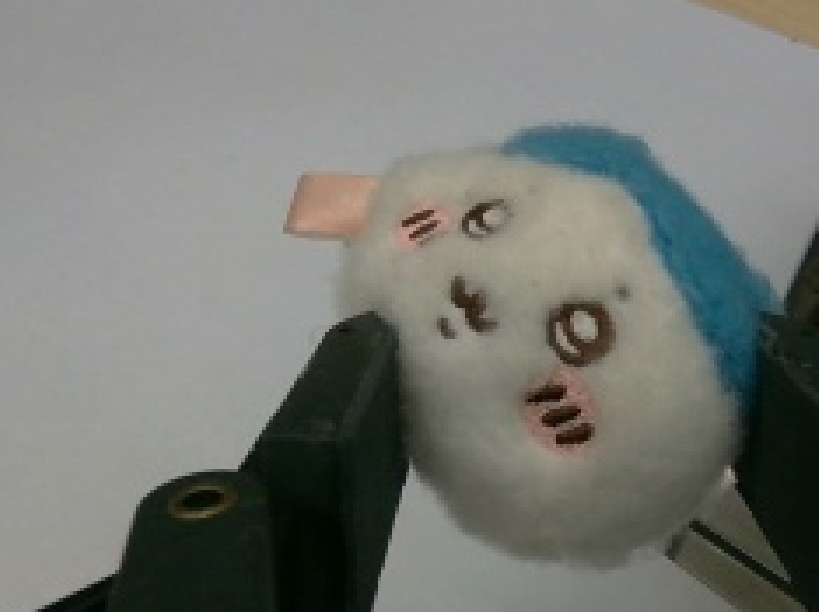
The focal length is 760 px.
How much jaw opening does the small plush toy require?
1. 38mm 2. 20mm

1. 38mm

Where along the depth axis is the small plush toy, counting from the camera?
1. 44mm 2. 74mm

2. 74mm

